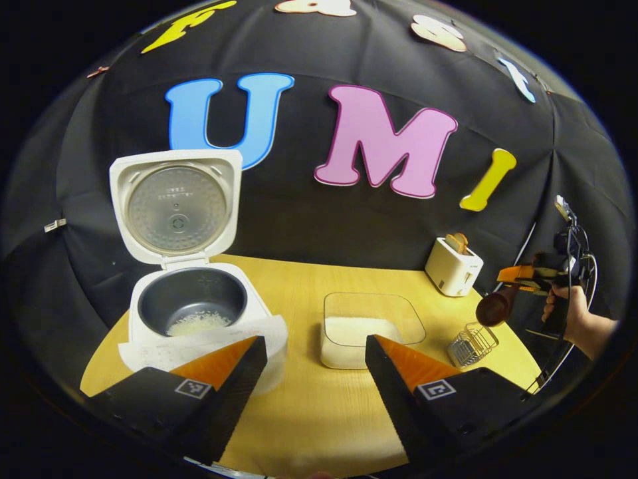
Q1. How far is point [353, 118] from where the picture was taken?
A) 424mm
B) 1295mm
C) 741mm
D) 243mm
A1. A

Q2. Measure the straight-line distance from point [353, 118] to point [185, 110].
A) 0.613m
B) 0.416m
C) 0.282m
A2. B

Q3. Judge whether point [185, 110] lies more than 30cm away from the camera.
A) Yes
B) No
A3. A

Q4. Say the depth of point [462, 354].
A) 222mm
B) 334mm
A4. B

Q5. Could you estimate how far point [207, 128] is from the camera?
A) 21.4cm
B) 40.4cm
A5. B

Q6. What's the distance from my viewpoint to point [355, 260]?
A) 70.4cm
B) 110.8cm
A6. A

